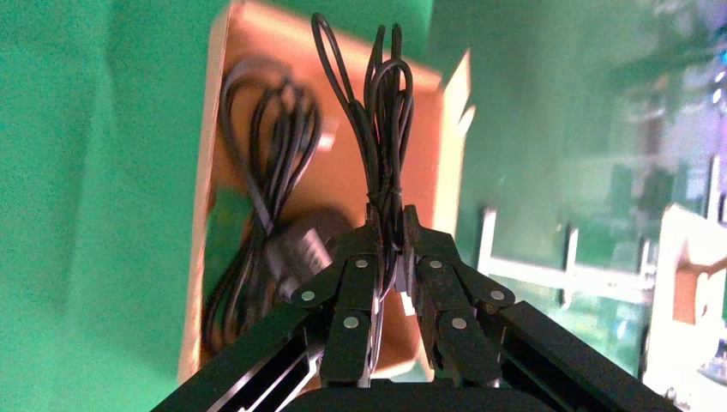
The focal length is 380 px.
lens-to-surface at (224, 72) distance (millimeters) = 250
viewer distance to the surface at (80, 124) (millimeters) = 210
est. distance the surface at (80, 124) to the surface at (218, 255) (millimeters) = 112
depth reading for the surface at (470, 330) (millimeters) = 85
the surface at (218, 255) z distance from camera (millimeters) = 263
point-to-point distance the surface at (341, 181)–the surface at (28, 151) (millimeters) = 205
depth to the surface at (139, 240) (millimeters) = 232
